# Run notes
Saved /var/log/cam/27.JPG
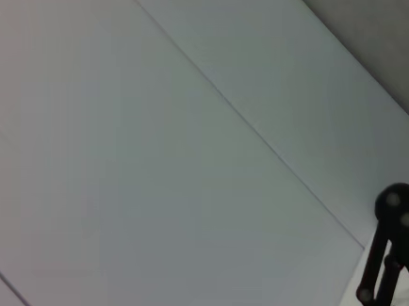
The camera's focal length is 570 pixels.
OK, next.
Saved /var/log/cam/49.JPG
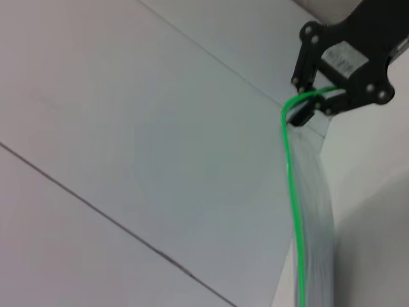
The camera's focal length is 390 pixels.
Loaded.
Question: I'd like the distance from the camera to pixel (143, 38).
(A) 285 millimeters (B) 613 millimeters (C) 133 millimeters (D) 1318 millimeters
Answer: (B) 613 millimeters

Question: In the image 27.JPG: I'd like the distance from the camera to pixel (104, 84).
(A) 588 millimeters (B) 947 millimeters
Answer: (A) 588 millimeters

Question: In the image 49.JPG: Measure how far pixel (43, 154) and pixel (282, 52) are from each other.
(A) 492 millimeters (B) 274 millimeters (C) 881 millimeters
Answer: (A) 492 millimeters

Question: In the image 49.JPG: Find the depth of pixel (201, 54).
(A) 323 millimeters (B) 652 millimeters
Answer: (B) 652 millimeters

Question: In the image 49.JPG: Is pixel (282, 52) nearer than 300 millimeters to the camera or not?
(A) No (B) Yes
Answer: (A) No

